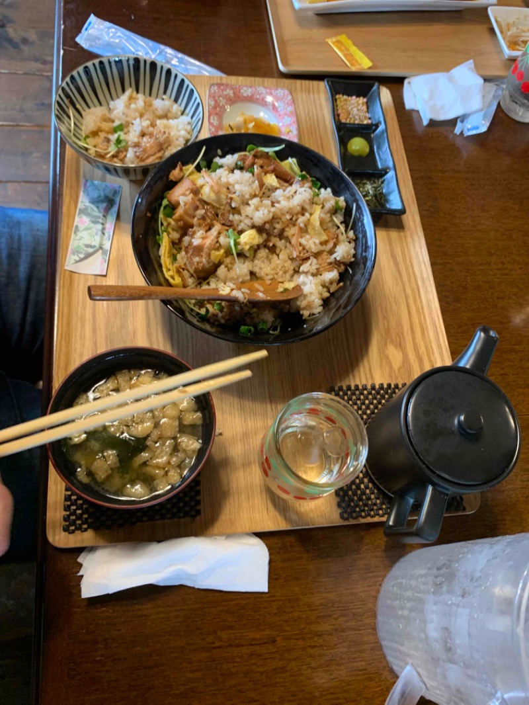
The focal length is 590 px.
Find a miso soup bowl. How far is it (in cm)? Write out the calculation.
Location: (98, 374)
Opposite edges: (116, 508), (132, 348)
Size in pixels = sqrt((132 - 116)**2 + (508 - 348)**2) = 161 px
True size ~ 12.0 cm
Depth = focal length * true size / size in pixels = 590 * 12.0 / 161 = 44.0 cm
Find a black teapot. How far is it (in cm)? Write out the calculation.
Location: (443, 440)
Opposite edges: (388, 535), (496, 334)
Size in pixels = sqrt((496 - 388)**2 + (535 - 334)**2) = 228 px
True size ~ 16.6 cm
Depth = focal length * true size / size in pixels = 590 * 16.6 / 228 = 43.0 cm
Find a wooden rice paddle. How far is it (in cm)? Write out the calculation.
Location: (204, 294)
Opposite edges: (88, 294), (302, 291)
Size in pixels = sqrt((302 - 88)**2 + (294 - 291)**2) = 214 px
True size ~ 17.1 cm
Depth = focal length * true size / size in pixels = 590 * 17.1 / 214 = 47.1 cm
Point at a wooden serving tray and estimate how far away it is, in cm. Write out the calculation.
Location: (286, 372)
Opposite edges: (50, 531), (413, 203)
Size in pixels = sqrt((413 - 50)**2 + (531 - 203)**2) = 489 px
True size ~ 44.6 cm
Depth = focal length * true size / size in pixels = 590 * 44.6 / 489 = 53.8 cm
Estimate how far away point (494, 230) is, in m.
0.663
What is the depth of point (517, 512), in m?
0.524
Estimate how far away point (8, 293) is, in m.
0.602
